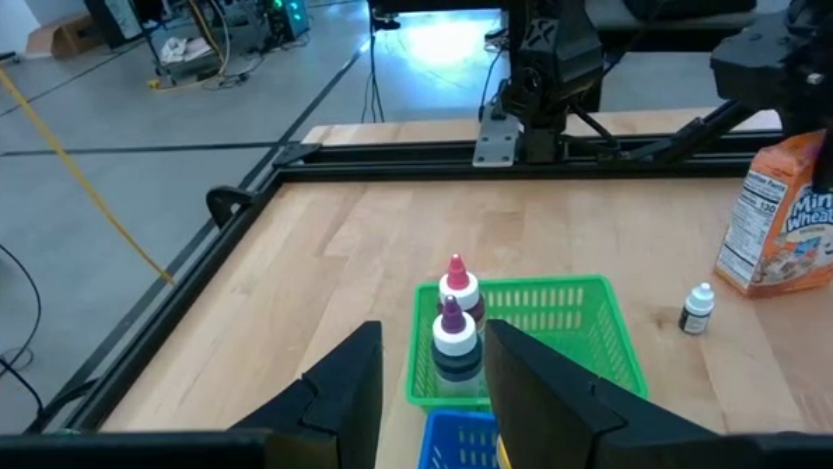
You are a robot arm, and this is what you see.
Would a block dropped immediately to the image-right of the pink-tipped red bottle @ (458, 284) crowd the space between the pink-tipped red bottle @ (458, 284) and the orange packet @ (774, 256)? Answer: yes
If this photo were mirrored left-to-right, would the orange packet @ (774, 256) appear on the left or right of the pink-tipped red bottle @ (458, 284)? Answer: left
